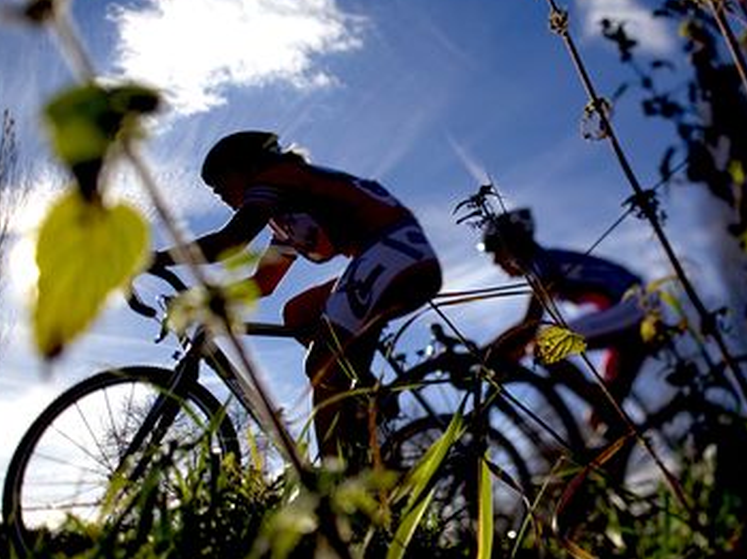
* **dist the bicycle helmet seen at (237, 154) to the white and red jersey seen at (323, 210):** 0.33 meters
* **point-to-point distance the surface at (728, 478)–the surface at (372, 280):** 1.50 meters
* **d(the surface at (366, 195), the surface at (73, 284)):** 2.15 meters
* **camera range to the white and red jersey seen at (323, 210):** 3.48 meters
